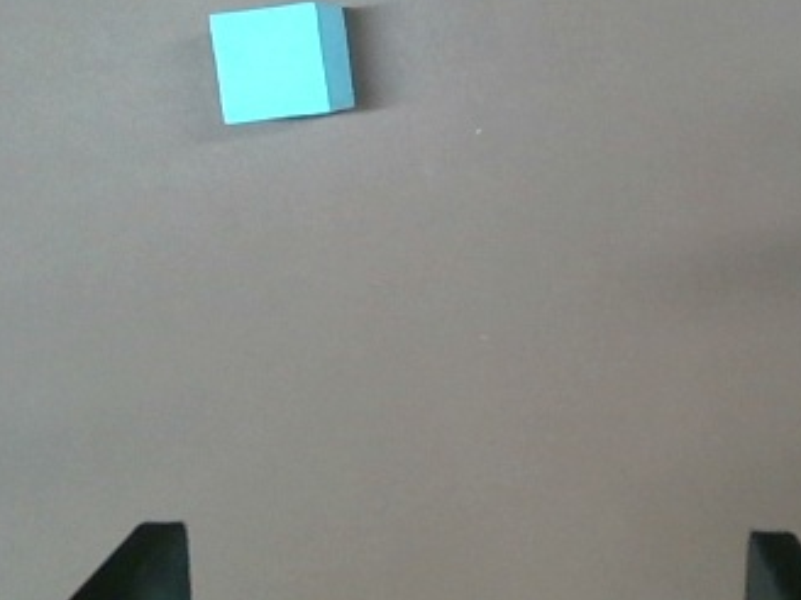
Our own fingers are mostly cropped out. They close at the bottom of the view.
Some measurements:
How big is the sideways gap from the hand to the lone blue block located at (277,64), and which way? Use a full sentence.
The lateral offset of the lone blue block located at (277,64) from the gripper fingertips is 125 mm left.
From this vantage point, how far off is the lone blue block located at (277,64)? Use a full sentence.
The distance from the camera to the lone blue block located at (277,64) is 504 mm.
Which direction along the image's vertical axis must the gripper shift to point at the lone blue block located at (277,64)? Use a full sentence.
The gripper, to aim squarely at the lone blue block located at (277,64), must move in the image up.
